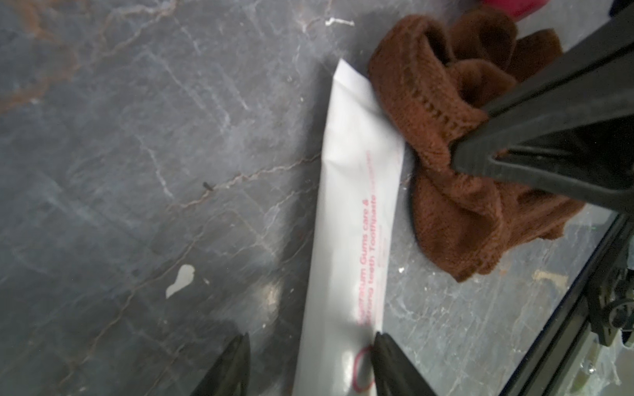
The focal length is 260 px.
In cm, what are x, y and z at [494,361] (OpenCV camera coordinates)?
(12.4, 10.7, 18.5)

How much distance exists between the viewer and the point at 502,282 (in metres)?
0.18

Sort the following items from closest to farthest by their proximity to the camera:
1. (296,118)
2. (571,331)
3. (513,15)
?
(296,118) → (513,15) → (571,331)

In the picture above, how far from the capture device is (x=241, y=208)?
0.317 ft

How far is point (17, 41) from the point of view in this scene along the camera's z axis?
0.07m

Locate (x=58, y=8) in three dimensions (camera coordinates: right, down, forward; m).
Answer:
(-0.072, -0.050, 0.070)

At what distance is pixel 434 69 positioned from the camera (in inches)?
4.02

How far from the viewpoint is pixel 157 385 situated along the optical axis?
85 millimetres

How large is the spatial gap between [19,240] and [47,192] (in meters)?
0.01

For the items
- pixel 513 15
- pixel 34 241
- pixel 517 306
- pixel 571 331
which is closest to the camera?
pixel 34 241

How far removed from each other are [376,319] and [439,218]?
0.206 feet

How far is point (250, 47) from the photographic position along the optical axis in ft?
0.32

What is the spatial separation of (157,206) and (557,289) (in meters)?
0.31

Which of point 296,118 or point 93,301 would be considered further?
point 296,118

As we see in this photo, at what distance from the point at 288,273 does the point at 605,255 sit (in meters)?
0.34

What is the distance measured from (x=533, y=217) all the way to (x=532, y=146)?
51mm

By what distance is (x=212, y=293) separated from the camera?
0.09m

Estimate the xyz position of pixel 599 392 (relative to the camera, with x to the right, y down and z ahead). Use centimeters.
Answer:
(29.2, 18.8, 27.5)

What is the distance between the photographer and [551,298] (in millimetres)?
224

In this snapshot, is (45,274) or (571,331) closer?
(45,274)

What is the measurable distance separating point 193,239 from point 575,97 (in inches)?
5.46

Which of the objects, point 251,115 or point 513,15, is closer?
point 251,115

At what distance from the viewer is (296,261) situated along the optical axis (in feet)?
0.35
